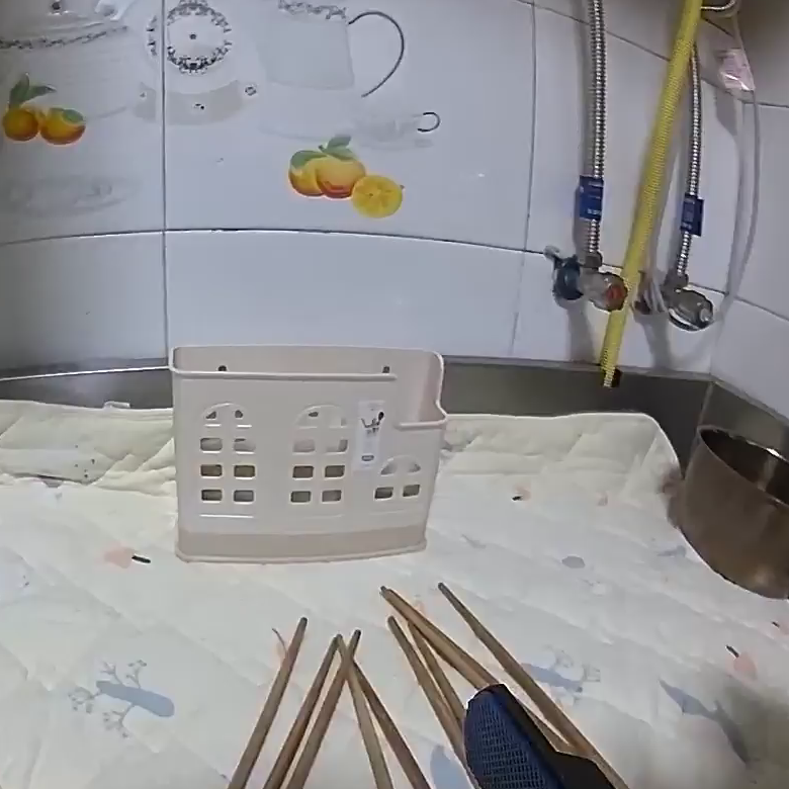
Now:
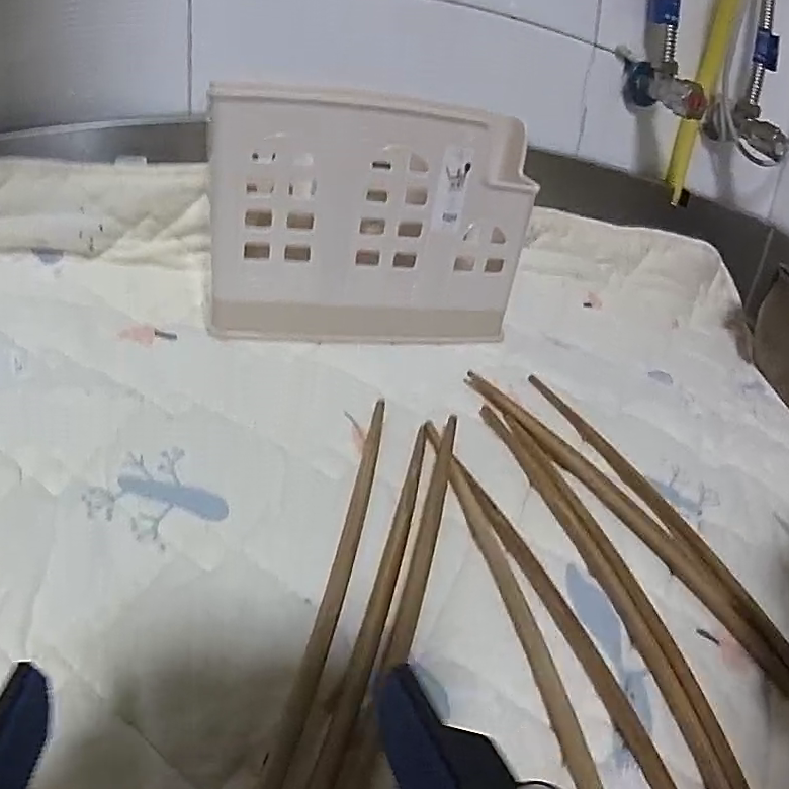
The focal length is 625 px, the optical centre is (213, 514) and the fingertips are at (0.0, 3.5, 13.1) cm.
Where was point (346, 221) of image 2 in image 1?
[281, 468]
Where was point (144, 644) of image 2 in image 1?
out of view
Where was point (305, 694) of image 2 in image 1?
out of view
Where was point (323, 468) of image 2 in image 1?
[249, 676]
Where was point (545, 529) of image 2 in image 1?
[422, 718]
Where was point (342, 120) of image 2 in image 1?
[275, 388]
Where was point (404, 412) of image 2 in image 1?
[322, 625]
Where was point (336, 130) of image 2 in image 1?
[270, 396]
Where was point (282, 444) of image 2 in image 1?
[220, 656]
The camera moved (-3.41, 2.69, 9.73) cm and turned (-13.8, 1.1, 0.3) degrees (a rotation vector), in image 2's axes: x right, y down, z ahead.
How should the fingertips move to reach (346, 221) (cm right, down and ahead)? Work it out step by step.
Match in image 1: (281, 468)
Lens distortion: too large to triangulate
Depth by eye ≈ 29.9 cm
Right of the camera ≈ 7.0 cm
Down from the camera ≈ -15.5 cm
From the fingertips = (right, down, depth) − fingertips = (7.0, -15.5, 29.9) − (0.0, 3.5, 13.1) = (7.0, -19.0, 16.8) cm
Between the fingers? no
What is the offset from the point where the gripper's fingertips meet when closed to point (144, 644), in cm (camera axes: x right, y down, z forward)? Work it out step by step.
Match in image 1: out of view, so can't triangulate
Depth by eye ≈ 20.3 cm
Right of the camera = (x − centre x) × depth / focal length = (144 − 213) × 20.3 / 625 = -2.2 cm
Down from the camera = (y − centre y) × depth / focal length = (644 − 514) × 20.3 / 625 = 4.2 cm
From the fingertips = (right, down, depth) − fingertips = (-2.2, 4.2, 20.3) − (0.0, 3.5, 13.1) = (-2.2, 0.7, 7.2) cm
Between the fingers? no
